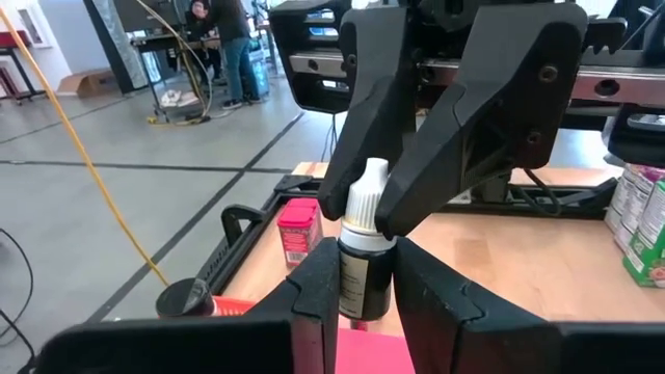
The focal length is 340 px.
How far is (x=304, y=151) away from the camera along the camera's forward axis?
294.2cm

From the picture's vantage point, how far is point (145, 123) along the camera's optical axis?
4125 mm

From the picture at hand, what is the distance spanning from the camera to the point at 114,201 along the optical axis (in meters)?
2.448

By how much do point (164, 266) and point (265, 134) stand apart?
6.230ft

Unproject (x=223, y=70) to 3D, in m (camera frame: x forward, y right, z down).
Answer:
(4.110, -1.369, -1.480)

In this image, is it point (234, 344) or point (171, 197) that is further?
point (171, 197)

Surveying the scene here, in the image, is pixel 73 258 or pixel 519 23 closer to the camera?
pixel 519 23

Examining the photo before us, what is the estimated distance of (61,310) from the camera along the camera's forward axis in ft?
5.047

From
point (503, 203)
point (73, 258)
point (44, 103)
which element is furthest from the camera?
point (44, 103)

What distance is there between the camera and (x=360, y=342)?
0.305m

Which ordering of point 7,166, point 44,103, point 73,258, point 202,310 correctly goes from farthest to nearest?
point 44,103, point 7,166, point 73,258, point 202,310

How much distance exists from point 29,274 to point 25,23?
18.247 feet

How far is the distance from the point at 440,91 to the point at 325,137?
10.036ft

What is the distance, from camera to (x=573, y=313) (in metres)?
0.369

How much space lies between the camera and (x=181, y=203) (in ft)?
7.684

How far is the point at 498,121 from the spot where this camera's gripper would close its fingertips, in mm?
67

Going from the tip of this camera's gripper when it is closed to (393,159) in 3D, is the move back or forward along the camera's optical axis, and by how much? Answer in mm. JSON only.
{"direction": "forward", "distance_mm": 20}

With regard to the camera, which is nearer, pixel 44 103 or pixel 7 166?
pixel 7 166

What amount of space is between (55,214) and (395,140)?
116.22 inches

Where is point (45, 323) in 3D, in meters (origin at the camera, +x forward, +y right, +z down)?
(1.479, -1.291, 0.591)

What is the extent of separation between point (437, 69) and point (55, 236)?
266.8 centimetres

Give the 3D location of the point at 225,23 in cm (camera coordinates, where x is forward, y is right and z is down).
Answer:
(381.7, -125.1, -191.3)

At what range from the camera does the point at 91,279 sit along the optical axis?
1.705m

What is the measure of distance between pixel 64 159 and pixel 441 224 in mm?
3937

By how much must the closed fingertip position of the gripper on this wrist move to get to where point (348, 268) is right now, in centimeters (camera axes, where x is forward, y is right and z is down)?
(-1.3, -0.6, 0.3)

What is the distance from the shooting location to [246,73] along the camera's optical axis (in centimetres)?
424.1

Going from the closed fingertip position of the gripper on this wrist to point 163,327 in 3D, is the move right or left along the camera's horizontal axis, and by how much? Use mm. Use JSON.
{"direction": "left", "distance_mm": 28}
